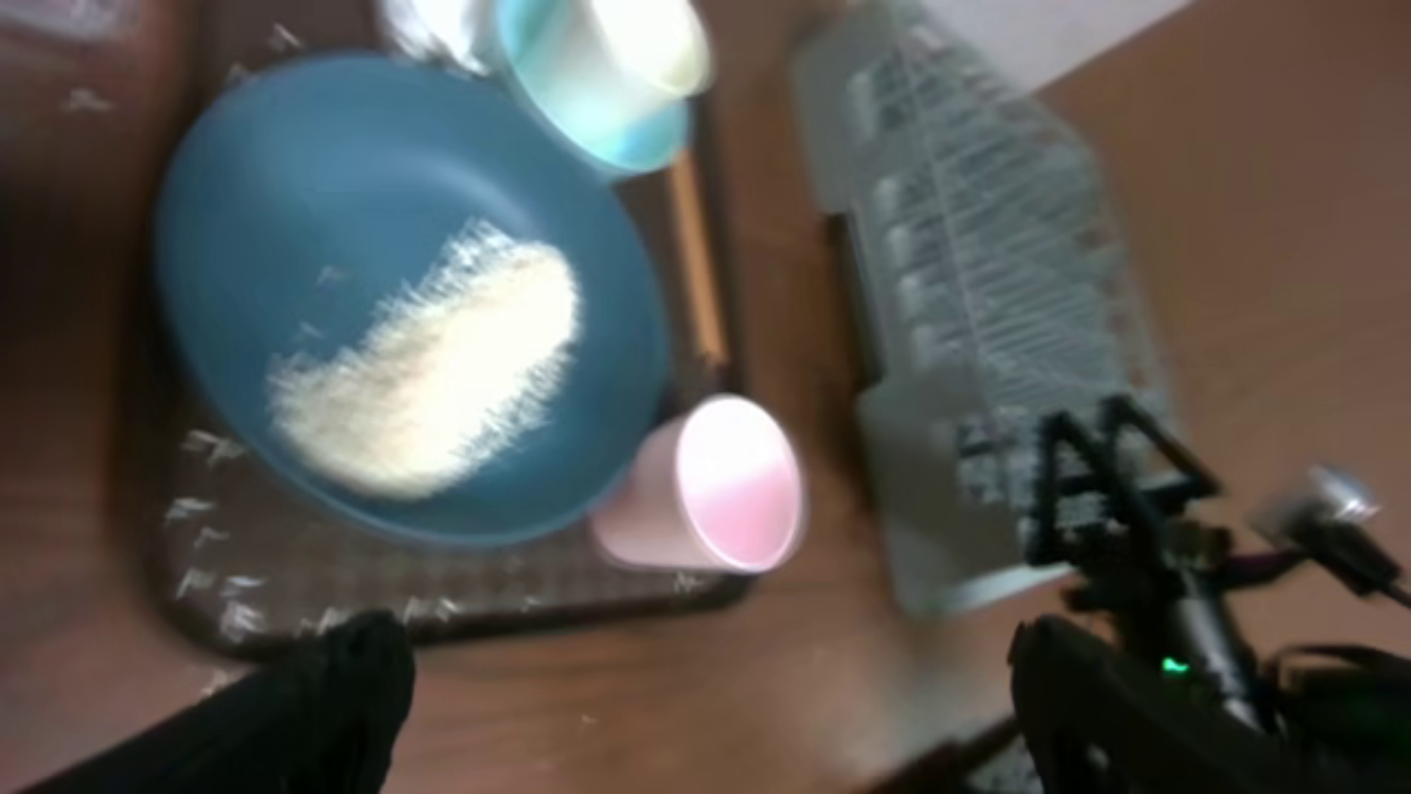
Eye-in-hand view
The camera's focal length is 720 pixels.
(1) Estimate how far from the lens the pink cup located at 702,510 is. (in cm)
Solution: 30.9 cm
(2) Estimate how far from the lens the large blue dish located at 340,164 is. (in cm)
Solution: 30.4 cm
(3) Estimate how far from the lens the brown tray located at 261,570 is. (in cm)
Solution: 25.2 cm
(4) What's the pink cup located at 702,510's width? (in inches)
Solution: 3.2 in
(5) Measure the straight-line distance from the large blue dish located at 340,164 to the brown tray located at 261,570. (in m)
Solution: 0.169 m
